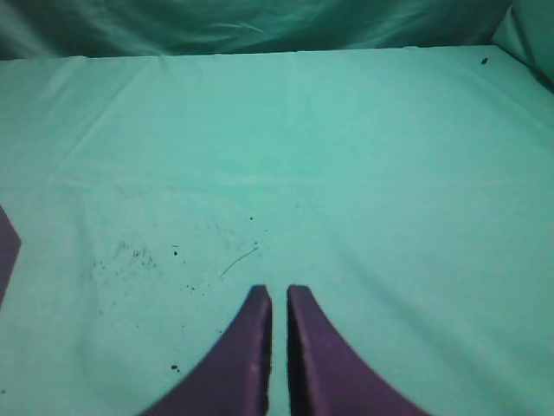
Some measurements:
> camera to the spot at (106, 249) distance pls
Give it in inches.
13.3
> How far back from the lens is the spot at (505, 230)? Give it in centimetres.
32.1
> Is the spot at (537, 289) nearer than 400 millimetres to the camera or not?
yep
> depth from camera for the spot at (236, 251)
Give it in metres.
0.324
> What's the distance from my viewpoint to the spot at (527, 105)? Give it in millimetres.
470
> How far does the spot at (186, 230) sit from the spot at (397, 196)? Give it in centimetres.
17.9
